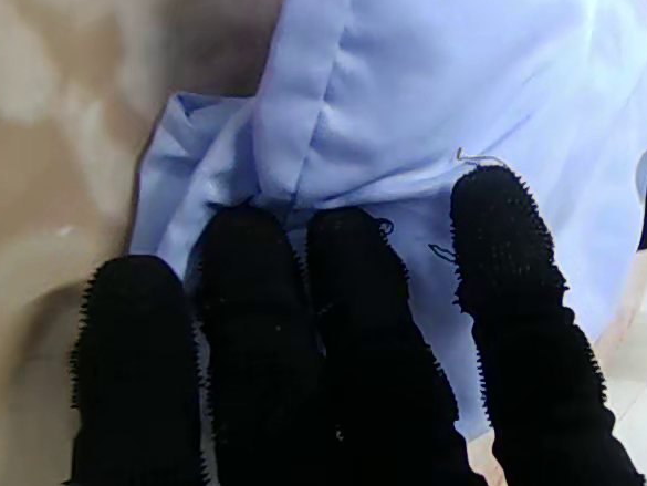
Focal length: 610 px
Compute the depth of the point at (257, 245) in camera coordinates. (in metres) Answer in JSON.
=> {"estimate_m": 0.114}
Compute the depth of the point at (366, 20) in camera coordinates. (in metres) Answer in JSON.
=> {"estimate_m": 0.115}
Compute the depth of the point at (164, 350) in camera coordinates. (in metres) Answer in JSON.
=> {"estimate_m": 0.102}
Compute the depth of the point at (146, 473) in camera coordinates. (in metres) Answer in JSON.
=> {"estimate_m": 0.088}
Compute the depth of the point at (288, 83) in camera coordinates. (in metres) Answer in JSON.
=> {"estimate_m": 0.114}
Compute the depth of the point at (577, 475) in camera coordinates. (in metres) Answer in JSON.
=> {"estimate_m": 0.081}
